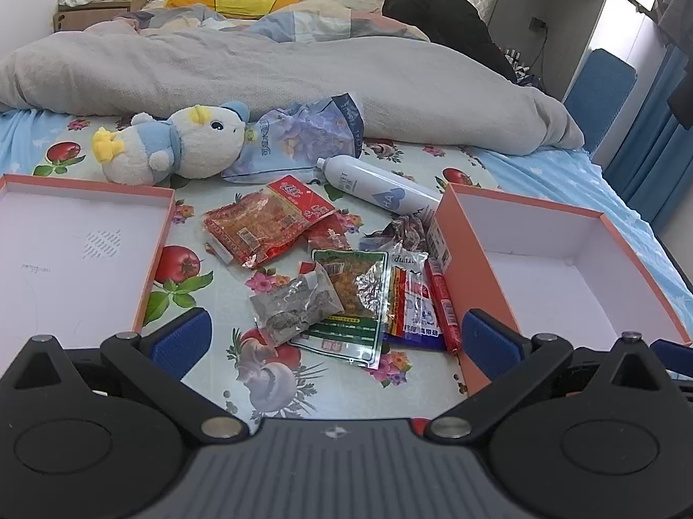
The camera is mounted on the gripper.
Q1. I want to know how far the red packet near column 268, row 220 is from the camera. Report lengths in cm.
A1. 52.3

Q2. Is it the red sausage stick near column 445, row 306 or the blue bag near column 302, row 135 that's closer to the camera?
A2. red sausage stick

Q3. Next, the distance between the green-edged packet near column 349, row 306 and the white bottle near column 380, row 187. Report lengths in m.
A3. 0.237

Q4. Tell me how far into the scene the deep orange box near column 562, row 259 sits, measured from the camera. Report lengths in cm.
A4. 64.8

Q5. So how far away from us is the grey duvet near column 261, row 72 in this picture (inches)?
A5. 31.6

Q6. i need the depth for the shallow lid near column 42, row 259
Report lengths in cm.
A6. 39.5

